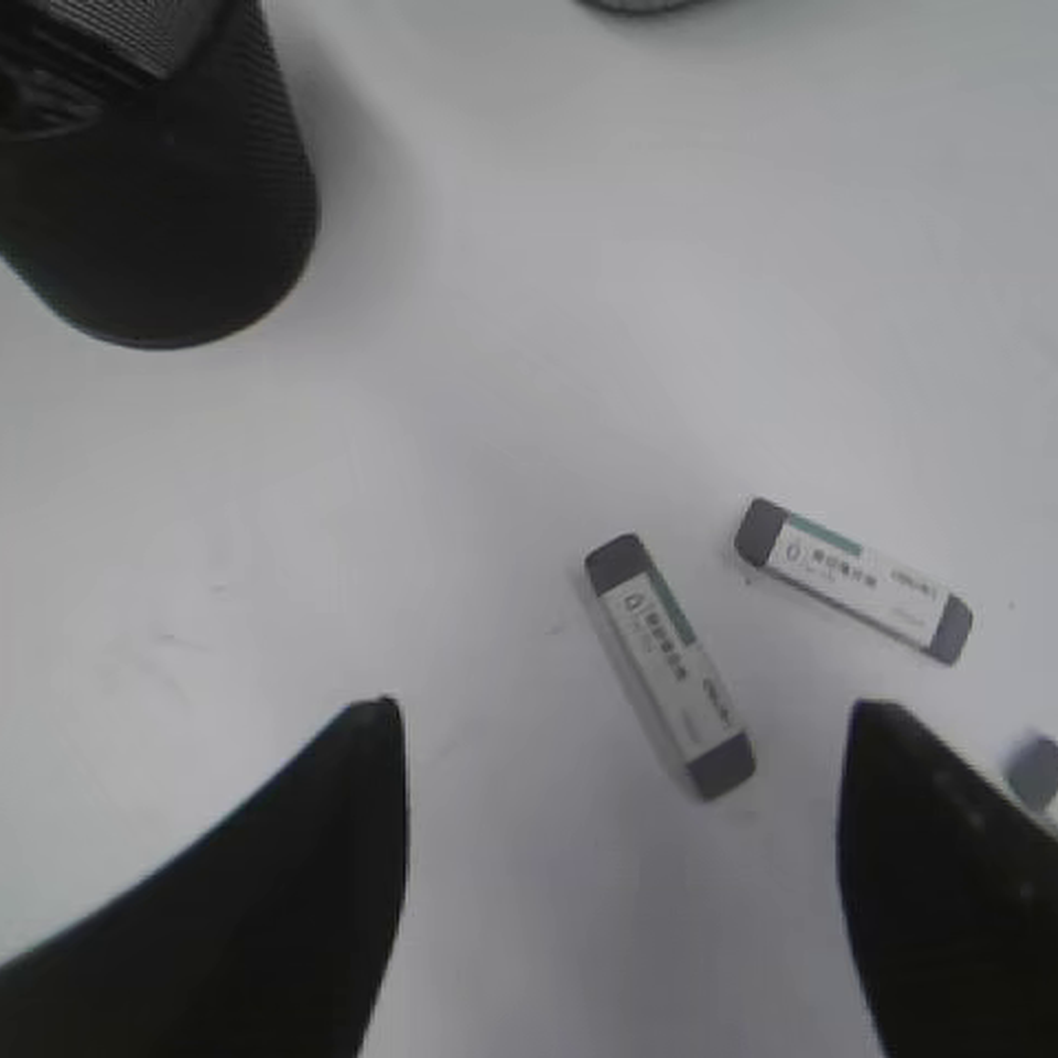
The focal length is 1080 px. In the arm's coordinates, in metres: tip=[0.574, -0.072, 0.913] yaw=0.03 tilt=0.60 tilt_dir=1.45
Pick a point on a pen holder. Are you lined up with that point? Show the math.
Pen holder: pixel (124, 177)
Going straight down, the gripper lands at: (547, 766)
Gap right in the picture: about -0.088 m
Gap up in the picture: about 0.112 m
Picture right, in the arm's axes = (cos(yaw), sin(yaw)) = (cos(0.03), sin(0.03)) = (1.000, 0.030)
Picture up, in the arm's axes = (-sin(yaw), cos(yaw)) = (-0.030, 1.000)
Move = gap right * picture right + gap up * picture up = -0.088 * (1.000, 0.030) + 0.112 * (-0.030, 1.000) = (-0.091, 0.109) m
Target = tip + move = (0.574, -0.072) + (-0.091, 0.109) = (0.483, 0.037) m
Length of the move = sqrt((-0.091)^2 + 0.109^2) = 0.142 m
Lined up (within 0.02 m)? 0.142 >= 0.02, so no
